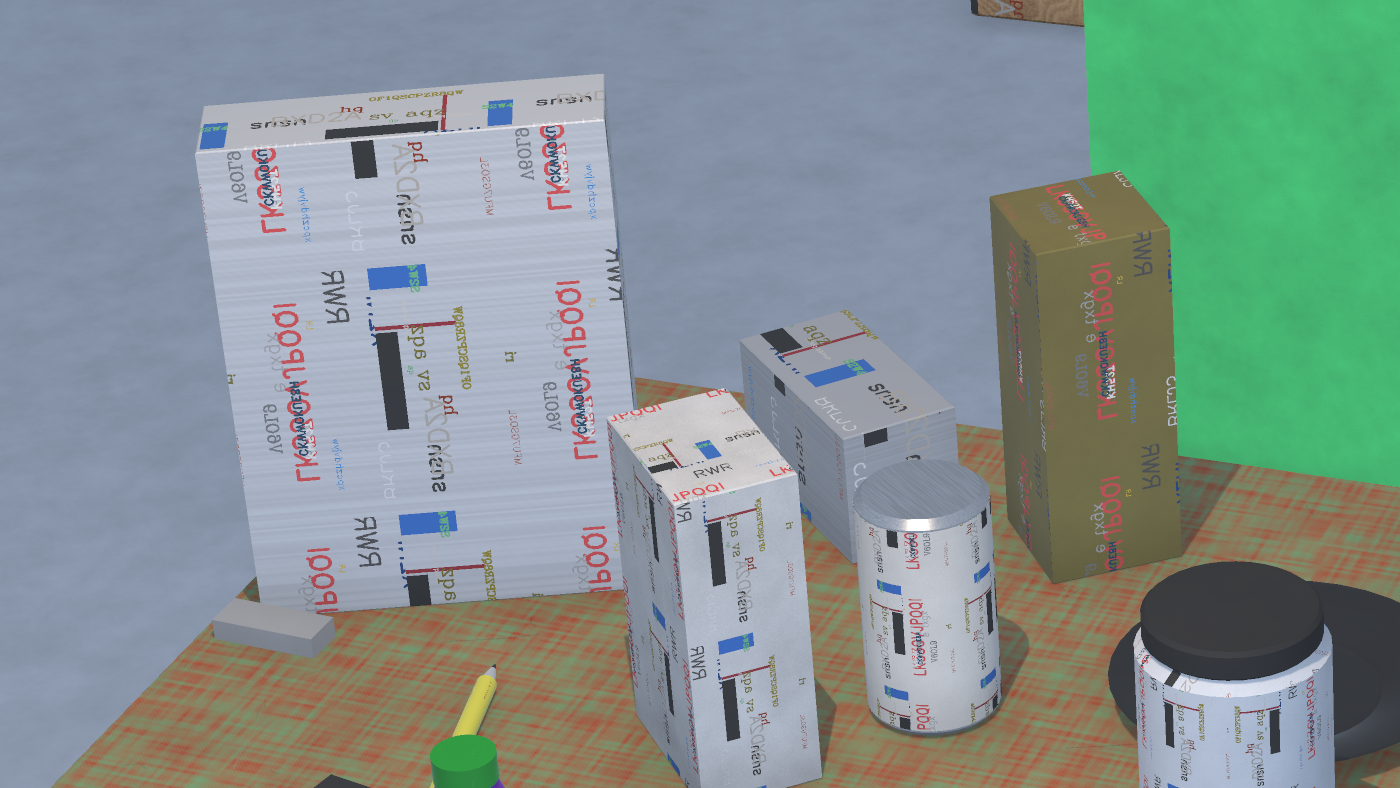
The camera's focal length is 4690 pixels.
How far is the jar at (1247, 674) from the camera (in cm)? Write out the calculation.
True span: about 8.7 cm
Endpoints: (1135, 677), (1332, 673)
Span in the image = sqrt((1332 - 1135)^2 + (677 - 673)^2) = 197 px
Depth = focal length * true span / span in the image = 4690 * 8.7 / 197 = 207.1 cm
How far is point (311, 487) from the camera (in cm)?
239.5
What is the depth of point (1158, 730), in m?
2.088
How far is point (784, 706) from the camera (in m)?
2.232
